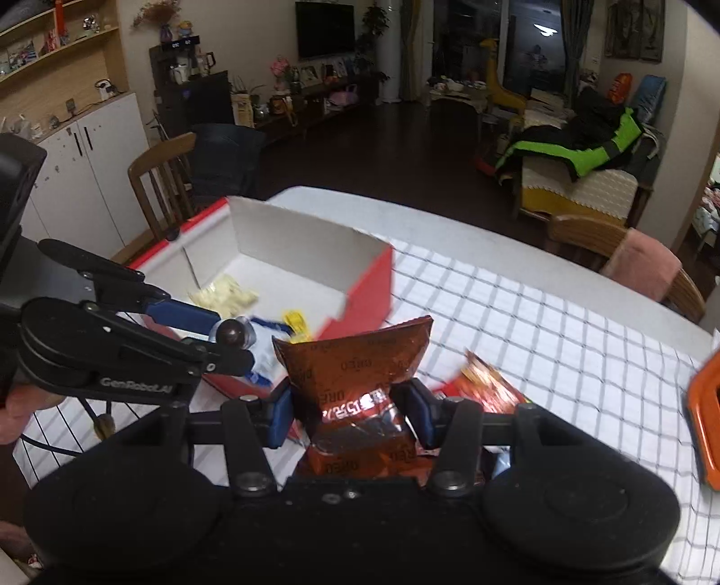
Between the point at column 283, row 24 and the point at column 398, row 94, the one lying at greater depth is the point at column 398, row 94.
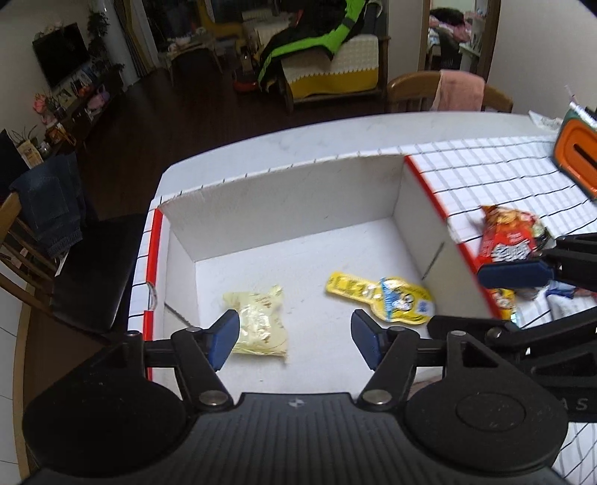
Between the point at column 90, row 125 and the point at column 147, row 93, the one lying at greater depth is the point at column 147, row 93.
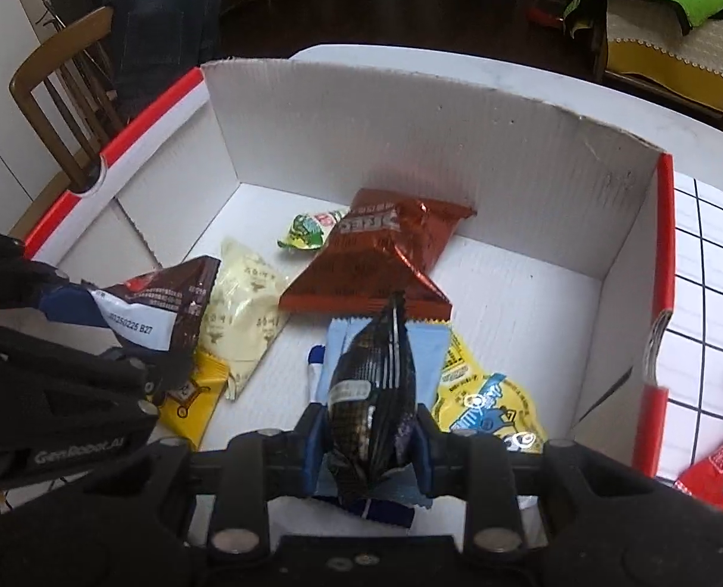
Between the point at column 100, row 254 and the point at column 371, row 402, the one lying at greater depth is the point at column 100, row 254.
